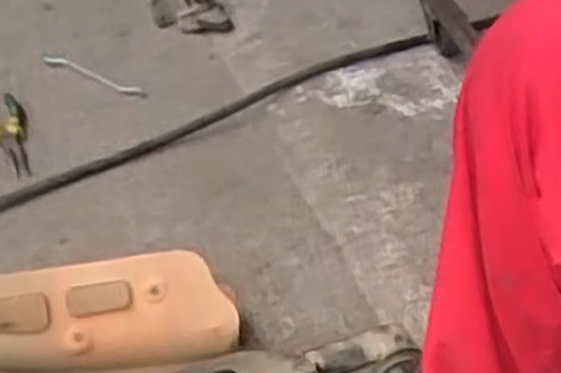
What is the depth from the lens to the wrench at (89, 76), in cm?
137.0
